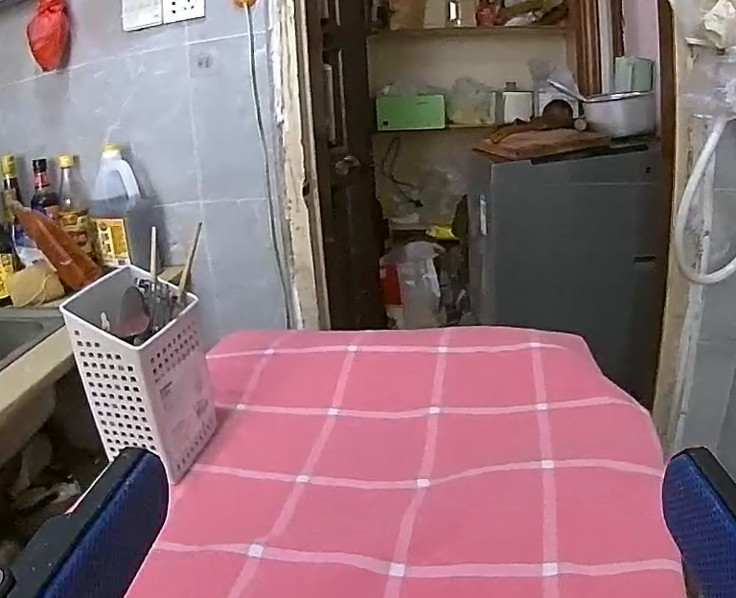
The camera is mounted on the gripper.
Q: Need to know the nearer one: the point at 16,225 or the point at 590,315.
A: The point at 16,225
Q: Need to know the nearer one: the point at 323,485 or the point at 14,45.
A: The point at 323,485
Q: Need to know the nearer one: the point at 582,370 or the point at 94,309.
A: The point at 94,309
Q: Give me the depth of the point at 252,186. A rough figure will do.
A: Around 1029 mm
